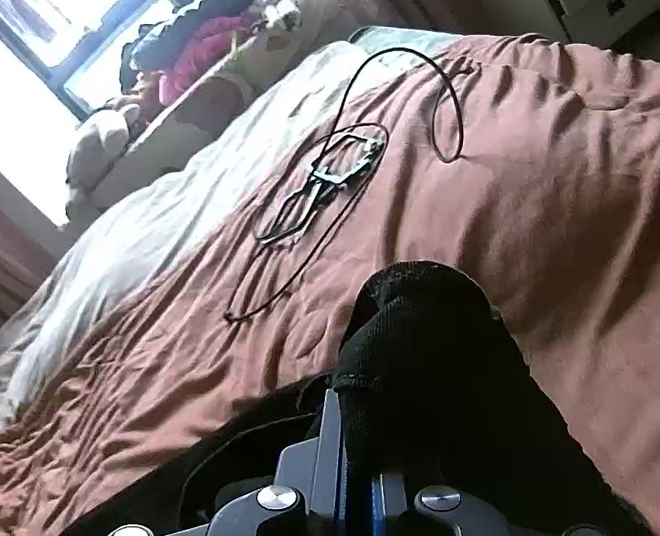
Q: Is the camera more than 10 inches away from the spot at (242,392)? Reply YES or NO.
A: YES.
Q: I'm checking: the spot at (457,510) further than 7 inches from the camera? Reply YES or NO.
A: NO.
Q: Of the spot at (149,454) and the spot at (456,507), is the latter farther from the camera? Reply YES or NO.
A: NO.
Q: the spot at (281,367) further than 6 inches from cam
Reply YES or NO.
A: YES.
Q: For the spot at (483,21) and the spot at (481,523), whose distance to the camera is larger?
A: The spot at (483,21).
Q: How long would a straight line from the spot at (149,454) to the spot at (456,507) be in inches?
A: 16.9 inches.
